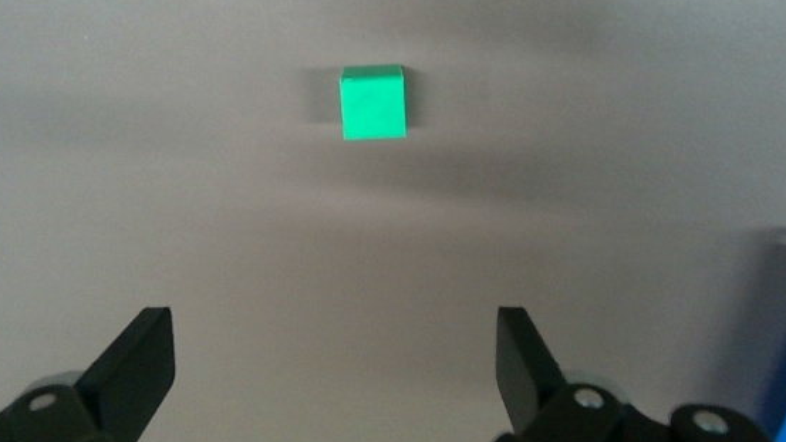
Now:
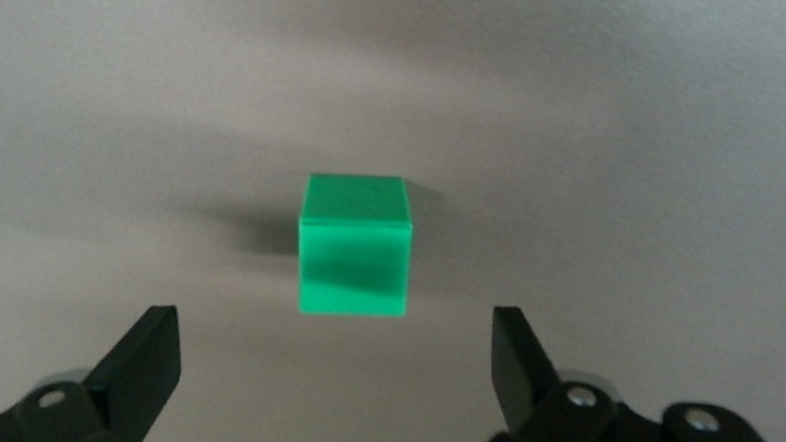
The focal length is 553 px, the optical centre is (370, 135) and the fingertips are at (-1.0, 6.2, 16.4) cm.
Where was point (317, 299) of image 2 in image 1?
[357, 130]
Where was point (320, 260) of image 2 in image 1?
[353, 103]
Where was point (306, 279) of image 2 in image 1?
[346, 116]
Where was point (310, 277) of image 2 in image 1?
[348, 114]
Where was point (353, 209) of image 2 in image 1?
[371, 75]
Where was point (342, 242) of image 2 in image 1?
[365, 90]
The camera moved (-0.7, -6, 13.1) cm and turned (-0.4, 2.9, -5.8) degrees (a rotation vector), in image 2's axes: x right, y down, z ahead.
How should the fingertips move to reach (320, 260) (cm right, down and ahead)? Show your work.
Match in image 1: (353, 103)
Lens distortion: small
Corrected for the turn = (353, 103) rotated by (0.4, -2.9, 5.8) degrees = (328, 96)
Parallax in y = 96 - 260 = -164 px
Pixels from centre = 96 - 135 = -39 px
Depth = (focal length * move down - pixels from centre * move ahead) / parallax = (553 * (-6) - (-39) * 13.1) / (-164) = (-3318 - (-510.9)) / (-164) = -2807.1 / (-164) = 17.1 cm
Right of the camera = (x - centre x) * depth / focal length = (320 - 370) * 17.1 / 553 = -1.5 cm
Down from the camera = (y - centre y) * depth / focal length = (260 - 135) * 17.1 / 553 = 3.9 cm
From the fingertips = (right, down, depth) - fingertips = (-1.5, 3.9, 17.1) - (-1.0, 6.2, 16.4) = (-0.5, -2.3, 0.7) cm
Between the fingers? no
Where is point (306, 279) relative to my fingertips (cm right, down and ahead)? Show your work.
Match in image 1: (346, 116)
Lens distortion: small
Corrected for the turn = (346, 116) rotated by (0.4, -2.9, 5.8) degrees = (320, 108)
Parallax in y = 108 - 279 = -171 px
Pixels from centre = 108 - 135 = -27 px
Depth = (focal length * move down - pixels from centre * move ahead) / parallax = (553 * (-6) - (-27) * 13.1) / (-171) = (-3318 - (-353.7)) / (-171) = -2964.3 / (-171) = 17.3 cm
Right of the camera = (x - centre x) * depth / focal length = (306 - 370) * 17.3 / 553 = -2.0 cm
Down from the camera = (y - centre y) * depth / focal length = (279 - 135) * 17.3 / 553 = 4.5 cm
From the fingertips = (right, down, depth) - fingertips = (-2.0, 4.5, 17.3) - (-1.0, 6.2, 16.4) = (-1.0, -1.7, 0.9) cm
Between the fingers? maybe
